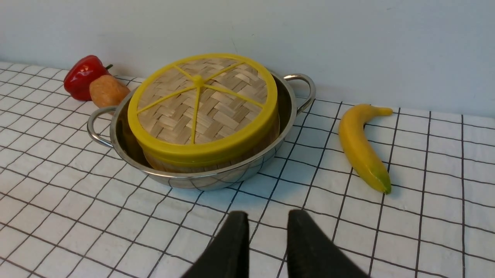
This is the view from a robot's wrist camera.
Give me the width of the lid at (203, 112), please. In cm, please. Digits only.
21.5
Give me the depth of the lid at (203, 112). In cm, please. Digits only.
47.9
